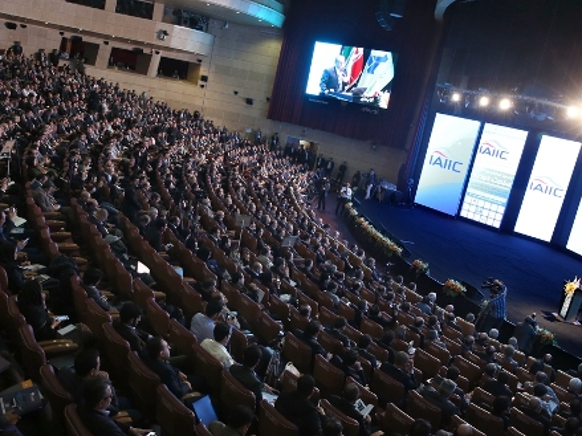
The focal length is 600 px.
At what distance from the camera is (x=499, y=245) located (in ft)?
51.4

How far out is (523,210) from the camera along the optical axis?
54.8 feet

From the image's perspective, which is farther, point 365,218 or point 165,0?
point 165,0

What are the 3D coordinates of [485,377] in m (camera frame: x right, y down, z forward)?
(2.22, 1.82, 6.93)

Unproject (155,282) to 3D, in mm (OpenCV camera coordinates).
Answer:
(-1596, 766, 6989)

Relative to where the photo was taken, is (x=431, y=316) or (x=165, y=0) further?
(x=165, y=0)

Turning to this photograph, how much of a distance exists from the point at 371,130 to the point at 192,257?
58.3 feet

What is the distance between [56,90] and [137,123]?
2635mm

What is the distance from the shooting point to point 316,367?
5.66 m

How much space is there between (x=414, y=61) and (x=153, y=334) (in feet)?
66.1

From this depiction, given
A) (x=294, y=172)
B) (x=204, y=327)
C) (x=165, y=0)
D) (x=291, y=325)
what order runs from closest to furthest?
(x=204, y=327)
(x=291, y=325)
(x=294, y=172)
(x=165, y=0)

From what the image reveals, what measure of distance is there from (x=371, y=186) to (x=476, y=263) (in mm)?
8352

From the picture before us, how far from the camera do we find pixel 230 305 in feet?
22.8

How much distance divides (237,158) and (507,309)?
9199 mm

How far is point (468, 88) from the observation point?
18.5m

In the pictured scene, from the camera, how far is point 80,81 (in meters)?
19.9

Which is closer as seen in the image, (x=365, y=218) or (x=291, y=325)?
(x=291, y=325)

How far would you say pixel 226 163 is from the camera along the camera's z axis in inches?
655

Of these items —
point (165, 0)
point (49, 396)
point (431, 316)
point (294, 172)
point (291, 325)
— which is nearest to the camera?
point (49, 396)

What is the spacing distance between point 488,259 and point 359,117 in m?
11.8

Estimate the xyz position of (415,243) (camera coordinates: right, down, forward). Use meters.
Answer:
(3.05, 0.63, 14.97)

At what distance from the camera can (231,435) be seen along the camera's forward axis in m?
3.59

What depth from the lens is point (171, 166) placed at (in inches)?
534
